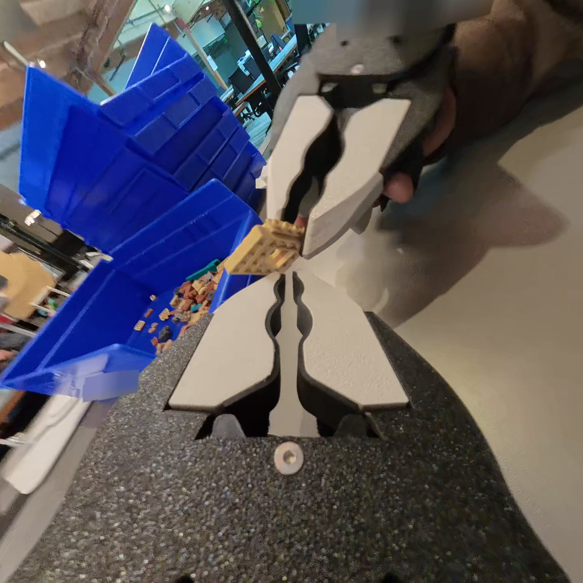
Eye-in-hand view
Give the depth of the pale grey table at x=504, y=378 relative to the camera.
About 12.2 centimetres from the camera.
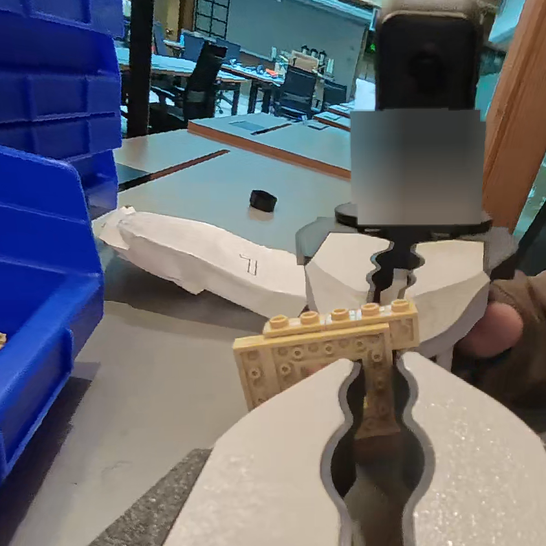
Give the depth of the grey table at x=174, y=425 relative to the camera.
About 27.5 centimetres from the camera.
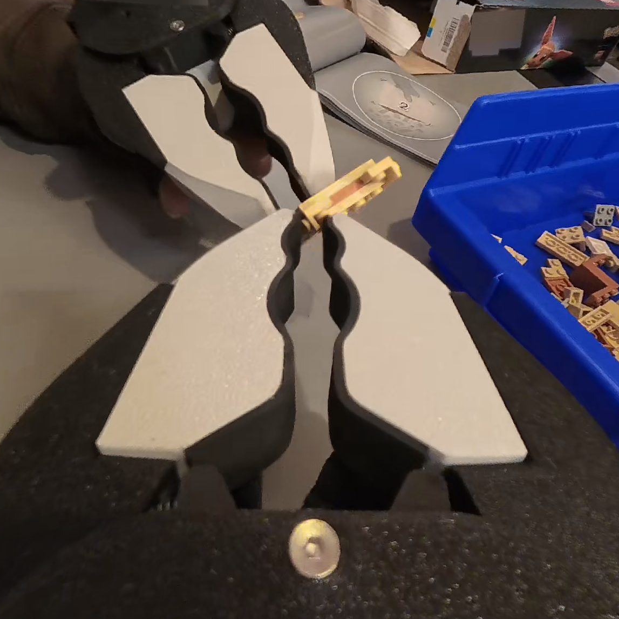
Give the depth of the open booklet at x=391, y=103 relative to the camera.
About 37.8 centimetres from the camera.
